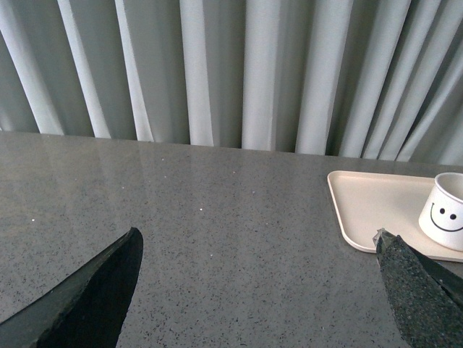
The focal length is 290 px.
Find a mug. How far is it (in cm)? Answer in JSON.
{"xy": [441, 217], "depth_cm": 41.3}
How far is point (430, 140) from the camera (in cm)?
64.9
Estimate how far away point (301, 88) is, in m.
0.636
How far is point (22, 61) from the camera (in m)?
0.642
